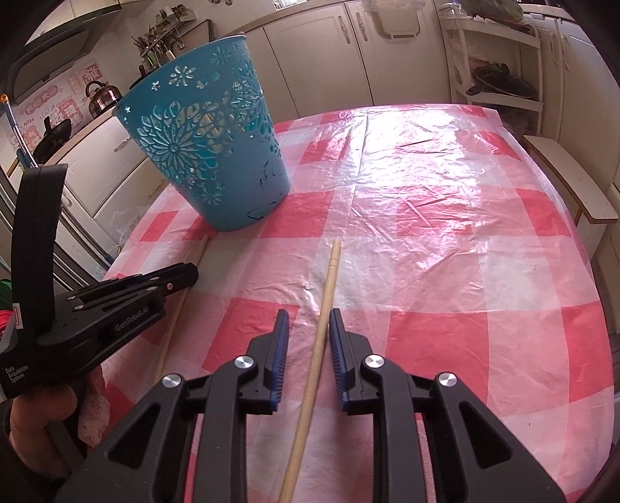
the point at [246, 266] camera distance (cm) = 18.1
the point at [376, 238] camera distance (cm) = 15.8
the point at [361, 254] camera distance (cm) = 15.4
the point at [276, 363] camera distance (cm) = 8.2
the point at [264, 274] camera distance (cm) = 17.0
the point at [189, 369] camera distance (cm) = 13.5
